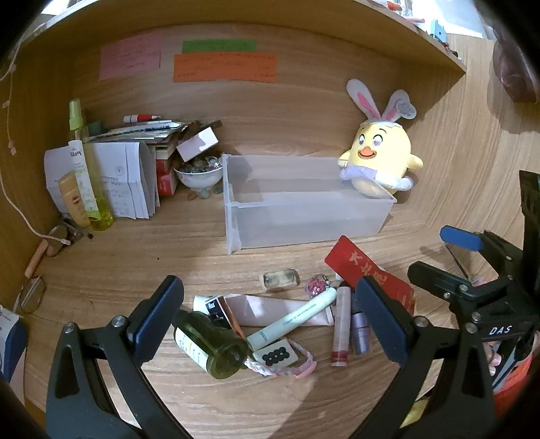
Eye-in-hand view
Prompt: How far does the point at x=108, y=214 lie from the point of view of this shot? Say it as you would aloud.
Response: Twenty-eight centimetres

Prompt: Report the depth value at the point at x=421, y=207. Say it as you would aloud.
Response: Thirty-nine centimetres

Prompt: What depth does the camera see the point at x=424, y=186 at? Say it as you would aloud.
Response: Thirty-seven centimetres

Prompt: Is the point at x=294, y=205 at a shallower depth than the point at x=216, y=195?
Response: Yes

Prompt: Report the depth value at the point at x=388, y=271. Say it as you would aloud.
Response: Twenty-six centimetres

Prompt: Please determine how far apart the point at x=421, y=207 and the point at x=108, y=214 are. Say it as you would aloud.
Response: Sixty-four centimetres

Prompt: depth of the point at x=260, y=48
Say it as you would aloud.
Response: Thirty-one centimetres

